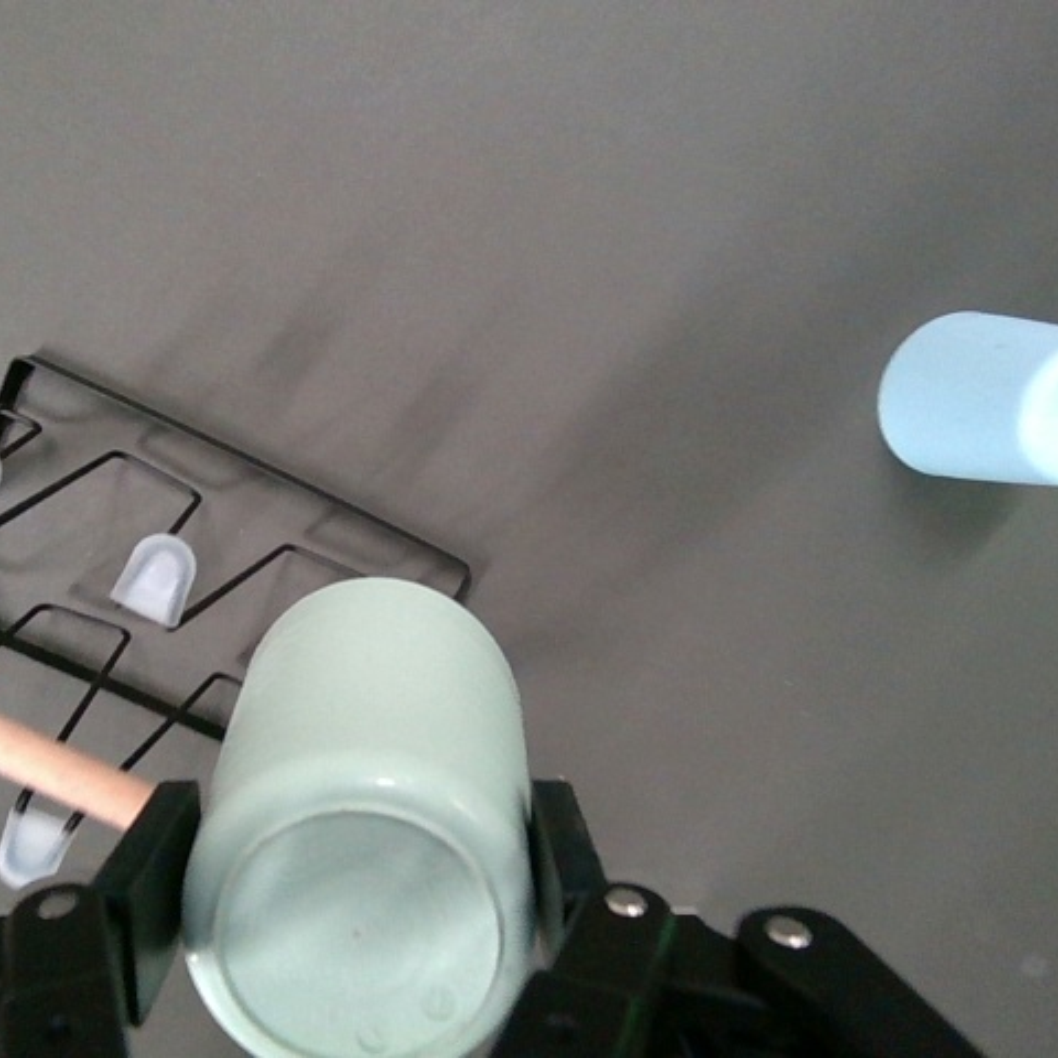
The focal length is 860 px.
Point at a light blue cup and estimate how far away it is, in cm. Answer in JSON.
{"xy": [992, 397], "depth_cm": 33.2}
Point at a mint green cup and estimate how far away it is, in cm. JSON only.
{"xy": [362, 825], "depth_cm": 13.1}
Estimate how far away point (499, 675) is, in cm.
19.4
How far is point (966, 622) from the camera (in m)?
0.423
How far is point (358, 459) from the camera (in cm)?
39.4
